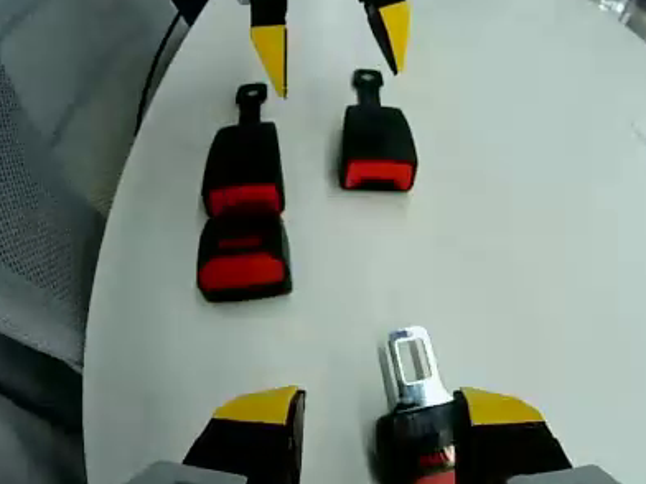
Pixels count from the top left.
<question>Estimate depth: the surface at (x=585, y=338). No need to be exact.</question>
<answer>The surface at (x=585, y=338) appears at a camera distance of 7 inches.</answer>
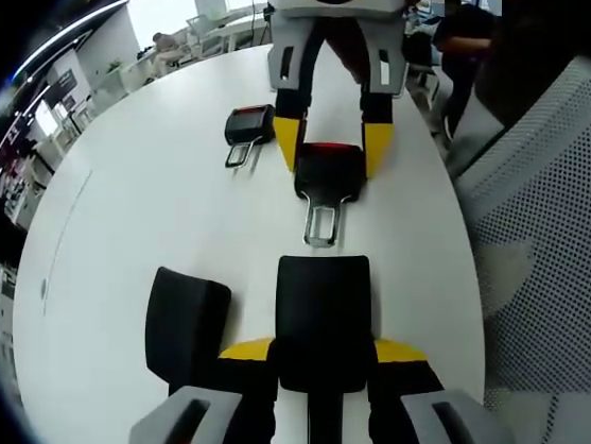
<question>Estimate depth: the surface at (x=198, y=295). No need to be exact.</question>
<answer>The surface at (x=198, y=295) appears at a camera distance of 5 inches.</answer>
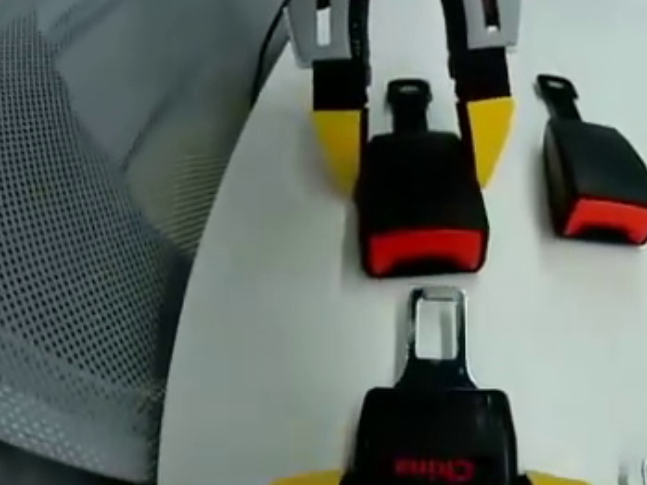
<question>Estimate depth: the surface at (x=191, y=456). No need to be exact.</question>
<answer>The surface at (x=191, y=456) appears at a camera distance of 6 inches.</answer>
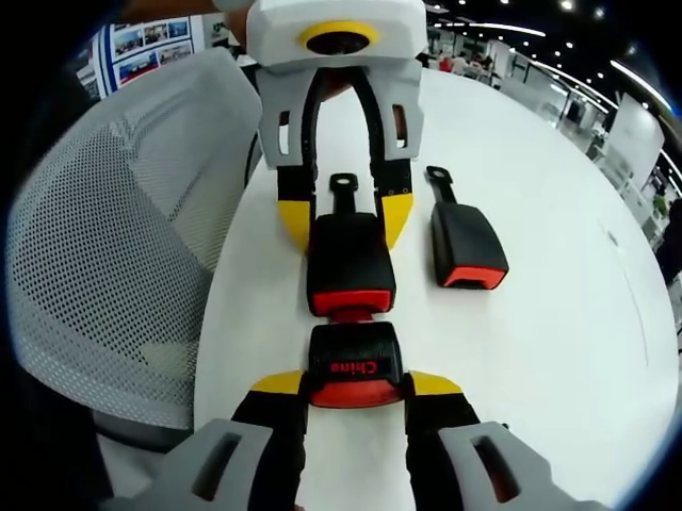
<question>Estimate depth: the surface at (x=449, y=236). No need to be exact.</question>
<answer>The surface at (x=449, y=236) appears at a camera distance of 6 inches.</answer>
